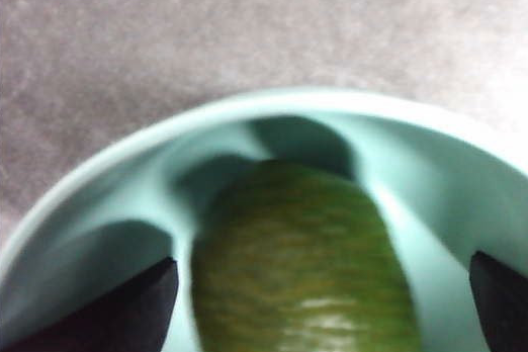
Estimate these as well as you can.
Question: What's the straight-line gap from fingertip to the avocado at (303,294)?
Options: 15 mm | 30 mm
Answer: 30 mm

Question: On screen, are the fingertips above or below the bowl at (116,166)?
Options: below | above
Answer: below

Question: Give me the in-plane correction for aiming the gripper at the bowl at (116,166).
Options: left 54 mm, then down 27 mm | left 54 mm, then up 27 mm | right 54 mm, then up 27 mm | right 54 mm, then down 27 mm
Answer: left 54 mm, then up 27 mm

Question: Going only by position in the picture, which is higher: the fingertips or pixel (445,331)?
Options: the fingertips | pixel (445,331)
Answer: the fingertips

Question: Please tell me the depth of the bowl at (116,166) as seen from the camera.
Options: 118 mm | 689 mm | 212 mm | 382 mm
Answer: 118 mm

